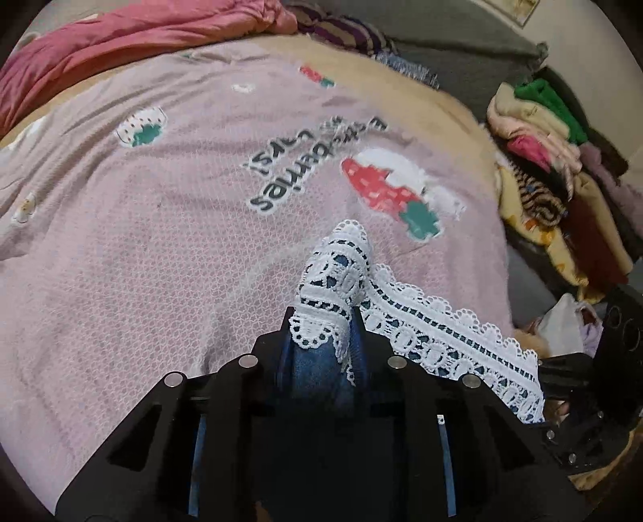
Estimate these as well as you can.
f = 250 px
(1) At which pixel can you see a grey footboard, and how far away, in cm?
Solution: Grey footboard not visible
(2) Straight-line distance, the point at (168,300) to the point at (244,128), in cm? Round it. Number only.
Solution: 17
